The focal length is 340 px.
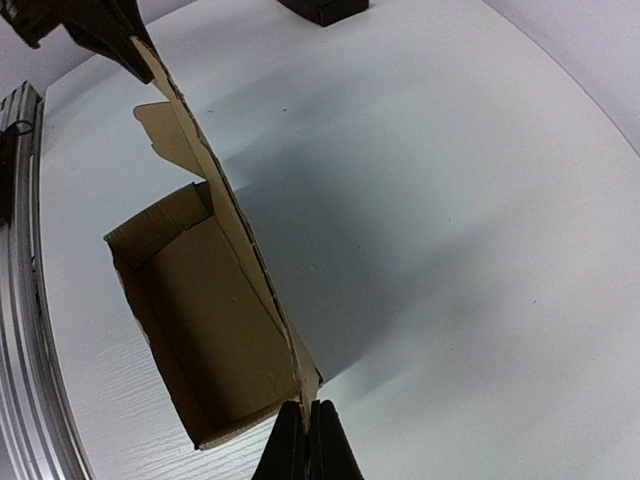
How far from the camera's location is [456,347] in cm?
24.7

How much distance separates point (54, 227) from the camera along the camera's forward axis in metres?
0.33

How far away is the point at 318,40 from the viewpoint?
385 mm

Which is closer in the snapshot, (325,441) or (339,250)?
(325,441)

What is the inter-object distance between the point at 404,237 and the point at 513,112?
206 mm

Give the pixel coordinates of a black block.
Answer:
[322, 7]

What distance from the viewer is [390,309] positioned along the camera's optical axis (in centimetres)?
26.4

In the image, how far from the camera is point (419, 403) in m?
0.24

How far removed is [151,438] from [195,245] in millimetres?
179

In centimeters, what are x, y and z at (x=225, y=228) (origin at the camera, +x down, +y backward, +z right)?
(-1.1, -29.1, -7.6)

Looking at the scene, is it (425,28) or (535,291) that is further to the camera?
(425,28)

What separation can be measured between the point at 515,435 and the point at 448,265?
6.18 inches

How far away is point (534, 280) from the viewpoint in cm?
25.7

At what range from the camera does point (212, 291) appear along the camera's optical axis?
0.28 m

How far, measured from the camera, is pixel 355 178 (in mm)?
308

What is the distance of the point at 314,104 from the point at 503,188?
21.0cm

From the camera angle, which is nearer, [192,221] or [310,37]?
[192,221]

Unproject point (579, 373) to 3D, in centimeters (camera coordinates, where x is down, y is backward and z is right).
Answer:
(11.6, -22.2, 23.3)
